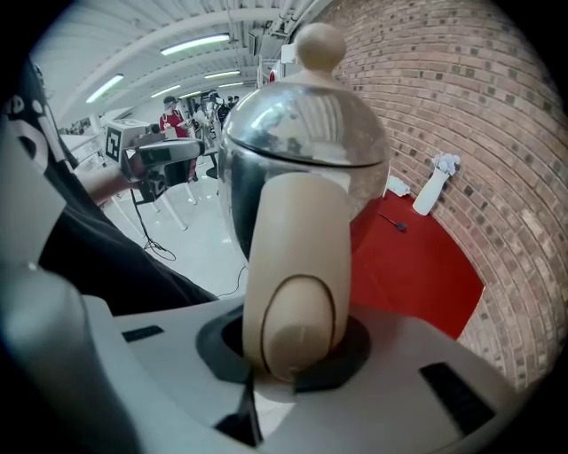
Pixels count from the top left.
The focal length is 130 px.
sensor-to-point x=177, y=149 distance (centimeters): 14.7
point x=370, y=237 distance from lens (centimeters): 43.2
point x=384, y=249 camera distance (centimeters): 39.5
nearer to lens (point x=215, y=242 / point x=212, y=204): point x=215, y=242
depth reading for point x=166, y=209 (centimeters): 165.8
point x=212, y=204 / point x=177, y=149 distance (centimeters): 179.2
